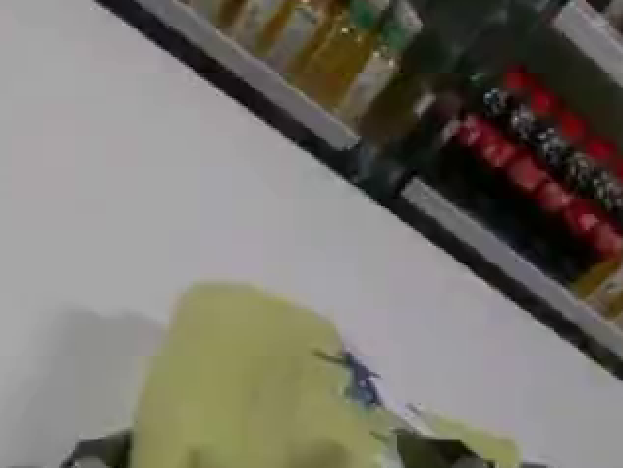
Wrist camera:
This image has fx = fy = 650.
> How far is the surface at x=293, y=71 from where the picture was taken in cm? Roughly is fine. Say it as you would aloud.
one hundred twelve centimetres
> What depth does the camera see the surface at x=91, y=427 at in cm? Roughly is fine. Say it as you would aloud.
twenty-one centimetres
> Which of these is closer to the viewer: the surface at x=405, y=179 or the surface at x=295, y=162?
the surface at x=295, y=162
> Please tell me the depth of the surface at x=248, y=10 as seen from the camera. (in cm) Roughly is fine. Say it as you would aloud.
one hundred seven centimetres
